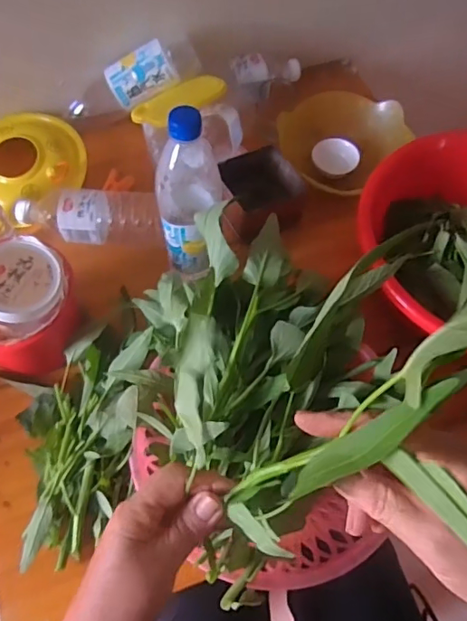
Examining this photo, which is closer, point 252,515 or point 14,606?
point 252,515

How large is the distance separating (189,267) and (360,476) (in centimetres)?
36.5

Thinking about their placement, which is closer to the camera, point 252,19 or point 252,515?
point 252,515

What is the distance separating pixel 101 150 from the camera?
2.509 ft

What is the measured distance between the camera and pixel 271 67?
0.824m

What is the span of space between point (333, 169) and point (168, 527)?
533 mm

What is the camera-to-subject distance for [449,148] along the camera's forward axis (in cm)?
57.9

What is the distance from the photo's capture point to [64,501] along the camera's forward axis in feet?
1.622

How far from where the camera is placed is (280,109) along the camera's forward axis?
0.732 m

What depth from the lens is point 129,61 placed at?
27.11 inches

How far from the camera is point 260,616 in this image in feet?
1.724

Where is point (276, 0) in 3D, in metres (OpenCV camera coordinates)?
(0.064, -0.466, 0.773)

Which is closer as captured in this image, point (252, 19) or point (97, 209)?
point (97, 209)

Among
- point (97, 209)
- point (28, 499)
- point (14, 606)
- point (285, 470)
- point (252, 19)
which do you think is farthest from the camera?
point (252, 19)

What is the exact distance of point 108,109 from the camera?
747 millimetres

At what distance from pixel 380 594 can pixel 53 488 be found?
0.333 meters

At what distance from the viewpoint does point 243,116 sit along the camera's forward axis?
753 millimetres

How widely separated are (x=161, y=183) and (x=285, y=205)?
0.748 feet

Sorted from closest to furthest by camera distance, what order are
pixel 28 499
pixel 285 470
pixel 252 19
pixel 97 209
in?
pixel 285 470, pixel 28 499, pixel 97 209, pixel 252 19

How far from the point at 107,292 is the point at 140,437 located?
0.691ft

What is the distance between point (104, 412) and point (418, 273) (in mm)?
369

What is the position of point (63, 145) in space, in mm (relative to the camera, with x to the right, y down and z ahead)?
(-229, -224, 686)

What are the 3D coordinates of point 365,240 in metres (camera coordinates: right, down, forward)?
(0.148, -0.078, 0.576)
